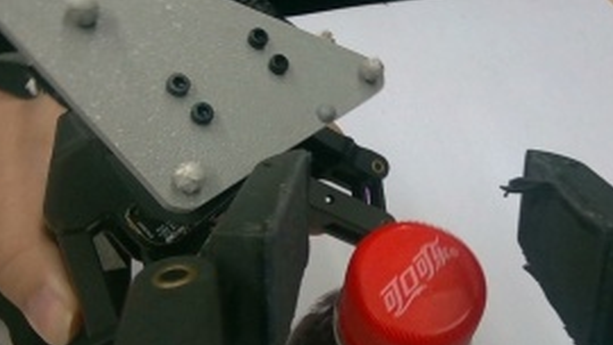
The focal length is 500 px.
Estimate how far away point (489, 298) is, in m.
0.310
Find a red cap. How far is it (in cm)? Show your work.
Location: (414, 289)
Edges: (345, 283), (476, 327)
Size in the image = √((476 − 345)² + (327 − 283)²) = 138 px
True size ≈ 2.9 cm
Distance = focal length × true size ÷ size in the image = 500 × 2.9 ÷ 138 = 10.5 cm
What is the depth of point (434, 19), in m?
0.494
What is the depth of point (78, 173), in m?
0.128
